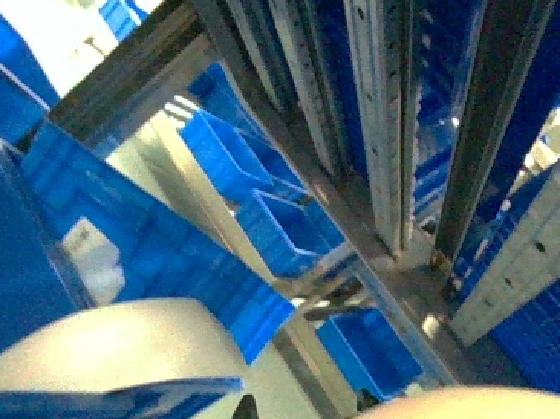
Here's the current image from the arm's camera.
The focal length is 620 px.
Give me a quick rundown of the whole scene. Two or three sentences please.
The view is tilted, looking past metal uprights with rows of holes, with blue plastic bins around and behind them. Two pale rounded shapes, probably the gripper's fingers, stick in from the bottom edge. The background is bright and blurry.

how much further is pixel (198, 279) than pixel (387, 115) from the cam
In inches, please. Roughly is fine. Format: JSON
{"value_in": 8}

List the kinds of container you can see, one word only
bins

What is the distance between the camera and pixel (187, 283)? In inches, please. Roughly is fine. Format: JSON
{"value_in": 29}

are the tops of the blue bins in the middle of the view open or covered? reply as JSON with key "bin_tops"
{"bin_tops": "open"}

